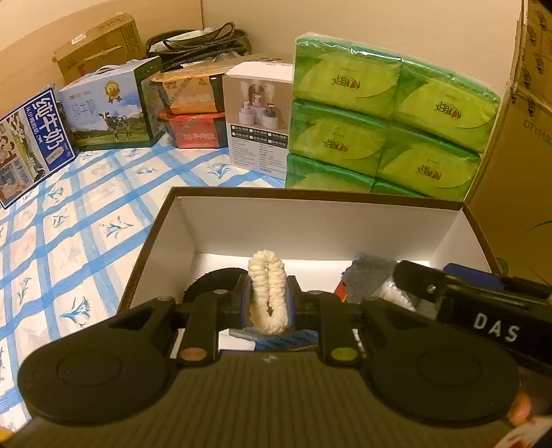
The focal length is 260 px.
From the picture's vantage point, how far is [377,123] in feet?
0.927

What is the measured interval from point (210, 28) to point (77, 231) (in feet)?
3.856

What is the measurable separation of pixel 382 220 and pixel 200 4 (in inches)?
64.64

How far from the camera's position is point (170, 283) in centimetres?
25.3

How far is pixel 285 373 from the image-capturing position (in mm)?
53

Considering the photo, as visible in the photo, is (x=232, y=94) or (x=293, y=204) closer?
(x=293, y=204)

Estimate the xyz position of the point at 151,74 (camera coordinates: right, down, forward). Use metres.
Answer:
(-0.273, -0.333, 0.481)

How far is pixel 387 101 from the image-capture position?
260mm

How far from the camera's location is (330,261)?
1.078 ft

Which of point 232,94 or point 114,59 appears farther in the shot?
point 114,59

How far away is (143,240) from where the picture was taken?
1.174 feet

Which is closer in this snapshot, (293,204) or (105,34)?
(293,204)

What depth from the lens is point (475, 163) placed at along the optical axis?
240mm

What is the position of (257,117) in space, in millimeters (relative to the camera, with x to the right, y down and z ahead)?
(-19, -161, 391)

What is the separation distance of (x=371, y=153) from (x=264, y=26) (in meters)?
1.039

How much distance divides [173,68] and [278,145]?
80.7cm

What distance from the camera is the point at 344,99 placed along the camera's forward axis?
284 millimetres

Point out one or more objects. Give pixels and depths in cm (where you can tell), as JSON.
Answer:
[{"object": "grey cloth", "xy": [371, 277], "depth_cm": 29.1}, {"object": "large cardboard carton", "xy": [518, 137]}, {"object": "cream fluffy scrunchie", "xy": [268, 291], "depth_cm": 14.9}, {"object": "blue-checked cloth", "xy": [76, 234], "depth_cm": 36.2}, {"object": "cow-print box", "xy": [110, 110], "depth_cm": 48.8}, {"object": "white product box", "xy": [257, 116], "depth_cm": 39.0}]
